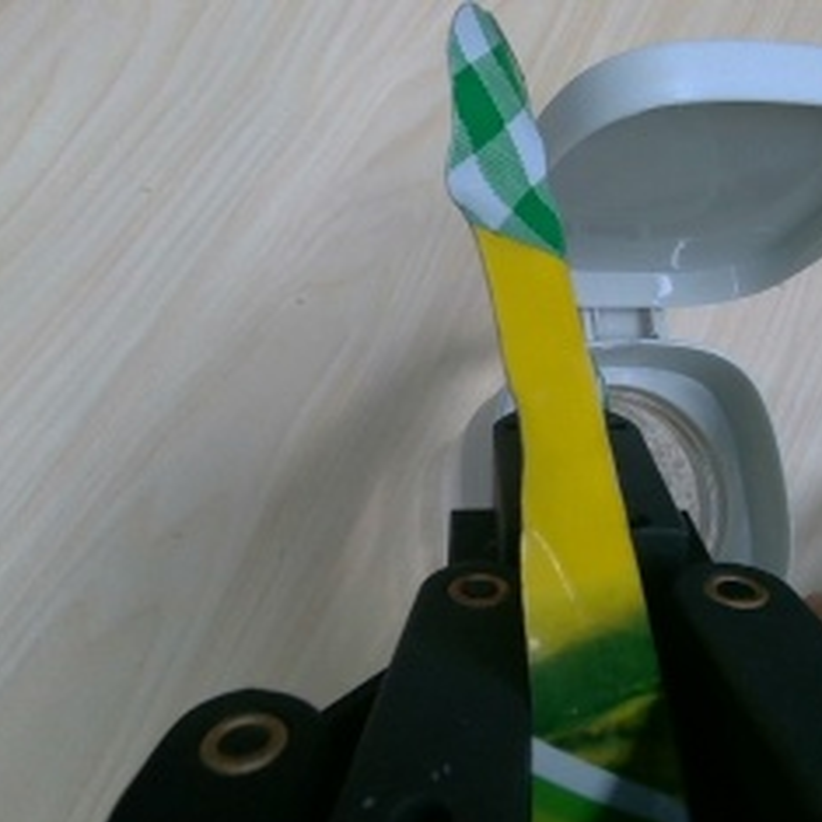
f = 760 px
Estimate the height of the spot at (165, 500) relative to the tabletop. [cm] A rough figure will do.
It's 0 centimetres up.
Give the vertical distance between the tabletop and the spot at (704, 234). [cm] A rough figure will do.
Its height is 12 centimetres.
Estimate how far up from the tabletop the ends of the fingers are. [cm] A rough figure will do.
I'd estimate 16 centimetres.
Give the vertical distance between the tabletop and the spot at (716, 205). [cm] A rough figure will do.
Its height is 13 centimetres.
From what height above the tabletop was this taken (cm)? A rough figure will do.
It's 27 centimetres up.
